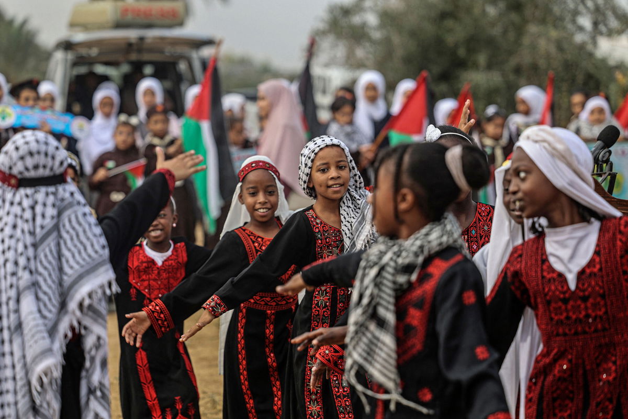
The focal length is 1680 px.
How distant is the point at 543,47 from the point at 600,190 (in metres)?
27.4

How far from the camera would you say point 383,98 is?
79.3 ft

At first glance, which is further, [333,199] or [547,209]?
[333,199]

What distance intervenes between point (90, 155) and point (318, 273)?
51.9ft

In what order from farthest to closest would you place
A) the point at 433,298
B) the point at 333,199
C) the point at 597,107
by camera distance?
the point at 597,107
the point at 333,199
the point at 433,298

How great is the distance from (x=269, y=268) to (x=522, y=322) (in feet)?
7.57

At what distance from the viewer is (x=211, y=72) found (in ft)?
61.3

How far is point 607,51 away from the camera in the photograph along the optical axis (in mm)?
36763

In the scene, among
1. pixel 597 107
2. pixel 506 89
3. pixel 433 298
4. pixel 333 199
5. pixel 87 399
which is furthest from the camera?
pixel 506 89

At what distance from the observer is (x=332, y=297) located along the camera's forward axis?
8.21 m

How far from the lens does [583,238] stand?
556 cm

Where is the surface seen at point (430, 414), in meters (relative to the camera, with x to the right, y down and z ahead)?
(0.37, 0.64, 5.28)

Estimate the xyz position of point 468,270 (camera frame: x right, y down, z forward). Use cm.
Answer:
(48, 19, 527)

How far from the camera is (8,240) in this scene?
21.3 ft

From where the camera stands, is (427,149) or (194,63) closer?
(427,149)

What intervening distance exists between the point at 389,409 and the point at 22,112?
13.2 metres

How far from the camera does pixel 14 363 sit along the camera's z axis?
6475 millimetres

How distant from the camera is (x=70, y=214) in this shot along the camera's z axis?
668 cm

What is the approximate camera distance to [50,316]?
6.52m

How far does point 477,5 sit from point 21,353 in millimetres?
32972

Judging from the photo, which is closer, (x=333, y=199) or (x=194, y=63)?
(x=333, y=199)

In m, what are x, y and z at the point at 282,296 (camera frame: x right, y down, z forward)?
(-0.17, 0.48, 9.28)

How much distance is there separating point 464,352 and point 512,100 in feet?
103
